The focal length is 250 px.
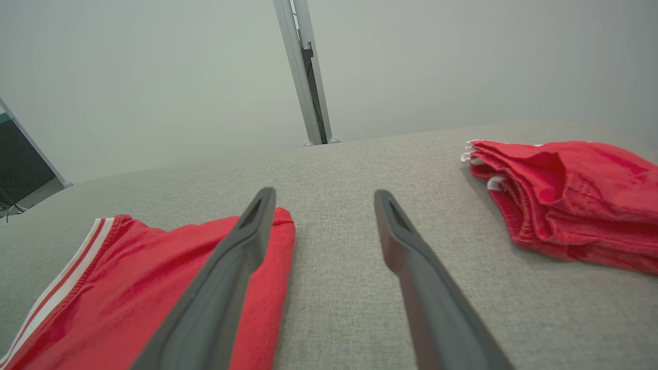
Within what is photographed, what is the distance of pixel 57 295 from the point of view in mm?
196

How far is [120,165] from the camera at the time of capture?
86.0cm

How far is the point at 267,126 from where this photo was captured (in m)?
0.733

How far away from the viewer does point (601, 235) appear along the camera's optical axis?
153 millimetres

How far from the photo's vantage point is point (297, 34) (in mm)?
616

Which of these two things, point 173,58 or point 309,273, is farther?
point 173,58

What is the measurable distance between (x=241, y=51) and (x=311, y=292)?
642 millimetres

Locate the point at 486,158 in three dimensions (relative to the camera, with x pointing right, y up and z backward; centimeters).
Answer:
(14.6, 2.1, -23.1)

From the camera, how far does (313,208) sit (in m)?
0.273

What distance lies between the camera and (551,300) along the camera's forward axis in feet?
0.506

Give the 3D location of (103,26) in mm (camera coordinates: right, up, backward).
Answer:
(-587, 404, -630)

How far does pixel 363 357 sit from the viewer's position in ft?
0.487

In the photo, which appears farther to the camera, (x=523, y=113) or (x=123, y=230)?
(x=523, y=113)

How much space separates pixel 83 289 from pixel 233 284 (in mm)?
237

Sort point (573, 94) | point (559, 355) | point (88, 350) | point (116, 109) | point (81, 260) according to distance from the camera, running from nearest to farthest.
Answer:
point (559, 355)
point (88, 350)
point (81, 260)
point (573, 94)
point (116, 109)

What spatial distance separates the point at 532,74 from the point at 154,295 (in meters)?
0.808

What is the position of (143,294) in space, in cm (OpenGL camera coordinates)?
(-13.5, -8.3, -18.1)

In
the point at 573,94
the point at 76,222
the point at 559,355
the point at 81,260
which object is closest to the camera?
the point at 559,355

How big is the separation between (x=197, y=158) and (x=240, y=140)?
0.172 m

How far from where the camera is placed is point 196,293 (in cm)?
6.3

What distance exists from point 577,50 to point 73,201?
3.605 ft

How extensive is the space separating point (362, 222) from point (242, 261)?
17.4 centimetres
